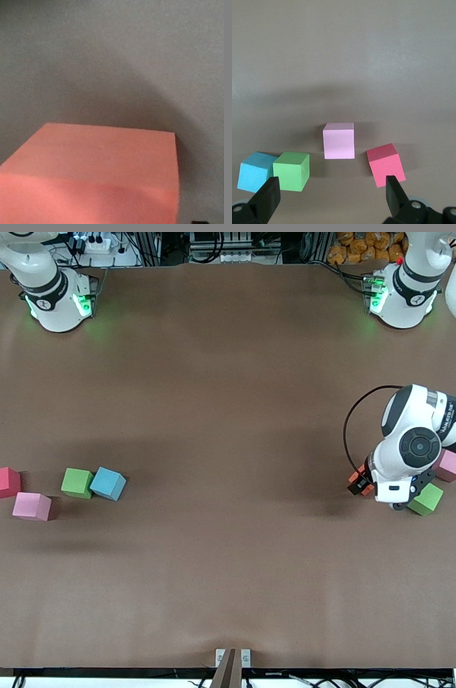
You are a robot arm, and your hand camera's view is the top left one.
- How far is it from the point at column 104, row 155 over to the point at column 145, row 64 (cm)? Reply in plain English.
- The distance separating the point at column 104, row 155 and the point at column 145, row 64 is roughly 5 cm.
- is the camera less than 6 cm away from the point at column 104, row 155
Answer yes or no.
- no
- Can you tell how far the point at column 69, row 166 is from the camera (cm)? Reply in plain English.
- The camera sees the point at column 69, row 166 at a depth of 13 cm.
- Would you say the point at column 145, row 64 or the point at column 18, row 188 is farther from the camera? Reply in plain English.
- Between the point at column 18, row 188 and the point at column 145, row 64, the one that lies farther from the camera is the point at column 145, row 64.
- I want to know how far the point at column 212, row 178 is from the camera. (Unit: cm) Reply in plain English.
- Seen from the camera, the point at column 212, row 178 lies at a depth of 17 cm.
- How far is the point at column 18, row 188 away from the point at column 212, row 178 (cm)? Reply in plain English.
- The distance of the point at column 18, row 188 from the point at column 212, row 178 is about 10 cm.
